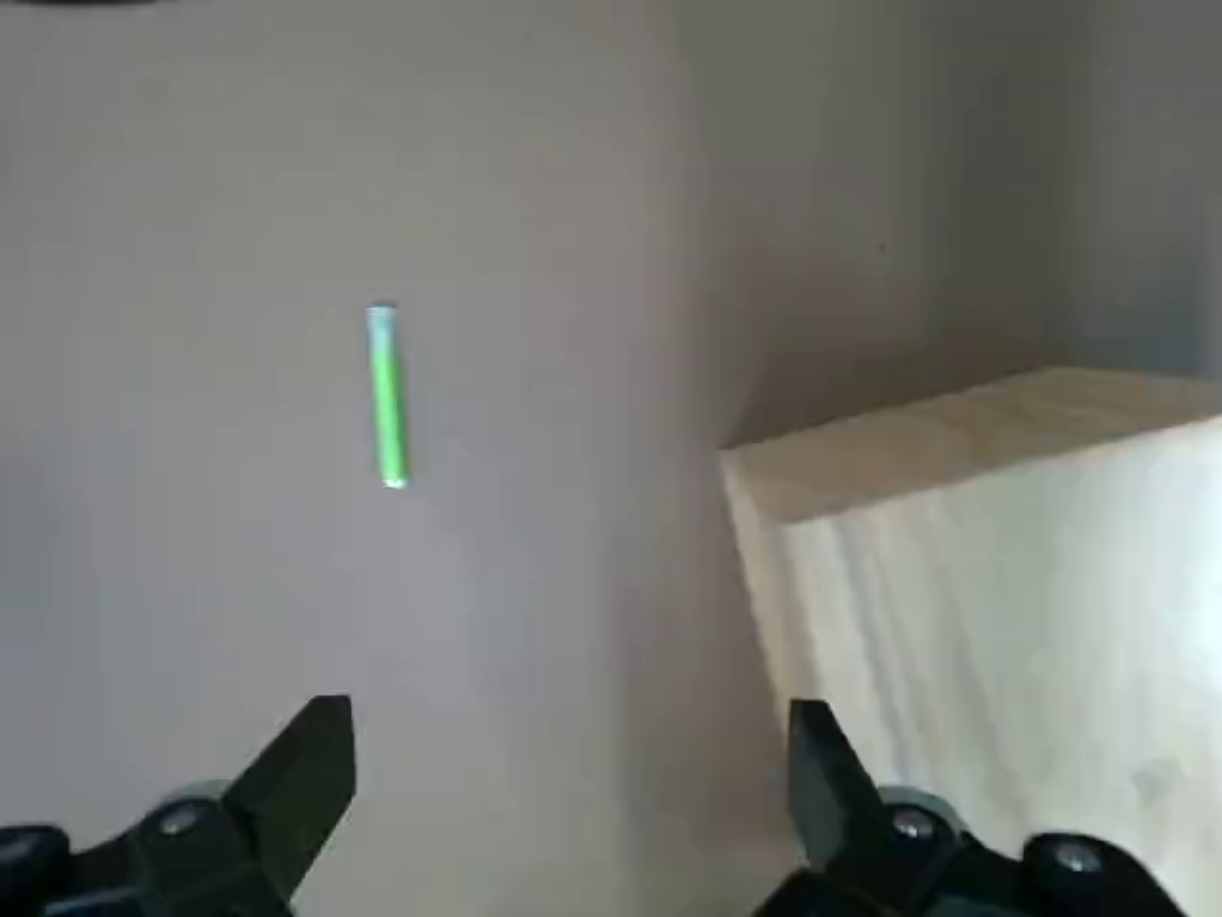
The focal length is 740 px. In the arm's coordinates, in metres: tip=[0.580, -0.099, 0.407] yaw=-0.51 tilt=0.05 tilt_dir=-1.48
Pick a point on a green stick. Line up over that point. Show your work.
Green stick: at (386, 400)
Spot straight below the gripper: (597, 447)
Offset right in the picture ≈ -0.155 m
Offset up in the picture ≈ 0.036 m
Picture right, in the arm's axes = (cos(yaw), sin(yaw)) = (cos(-0.51), sin(-0.51)) = (0.873, -0.488)
Picture up, in the arm's axes = (-sin(yaw), cos(yaw)) = (0.488, 0.873)
Move = offset right × picture right + offset up × picture up = -0.155 × (0.873, -0.488) + 0.036 × (0.488, 0.873) = (-0.118, 0.107) m
Target = tip + move = (0.580, -0.099) + (-0.118, 0.107) = (0.462, 0.008) m
Length of the move = √((-0.118)² + 0.107²) = 0.159 m
Already lined up (within 0.02 m)? 0.159 ≥ 0.02, so no
